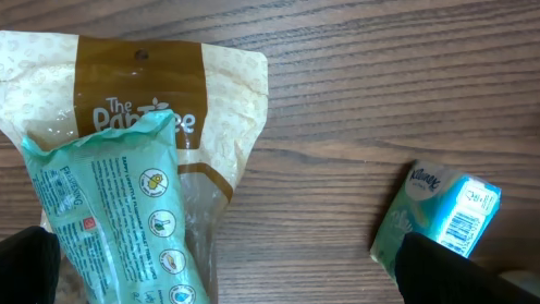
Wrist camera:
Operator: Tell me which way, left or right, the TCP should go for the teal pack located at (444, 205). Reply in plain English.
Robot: right
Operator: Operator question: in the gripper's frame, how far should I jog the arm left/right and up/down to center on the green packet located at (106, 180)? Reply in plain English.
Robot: Move 5.2 centimeters to the left and 2.0 centimeters down.
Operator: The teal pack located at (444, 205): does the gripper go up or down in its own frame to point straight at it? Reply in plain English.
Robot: For pointing at the teal pack located at (444, 205), the required vertical shift in the gripper's frame is down.
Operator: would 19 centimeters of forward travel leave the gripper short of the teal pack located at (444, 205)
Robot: No
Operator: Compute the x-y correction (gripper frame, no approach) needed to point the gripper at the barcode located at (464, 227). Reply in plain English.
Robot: To center the barcode located at (464, 227) on the tool axis, the gripper moves 13.1 centimeters to the right and 6.2 centimeters down.
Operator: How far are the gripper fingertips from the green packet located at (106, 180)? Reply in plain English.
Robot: Estimated at 8.2 centimeters.
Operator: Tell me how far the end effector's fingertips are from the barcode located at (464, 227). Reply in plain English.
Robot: Around 16.4 centimeters, I'd say.
